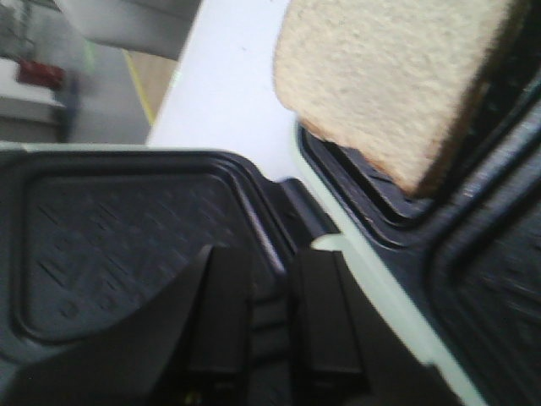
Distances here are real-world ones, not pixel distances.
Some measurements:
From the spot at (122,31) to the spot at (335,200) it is 1088mm.
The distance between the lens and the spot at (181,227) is 215mm.
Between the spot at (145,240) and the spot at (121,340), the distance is 136mm.
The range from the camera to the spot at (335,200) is 239mm.
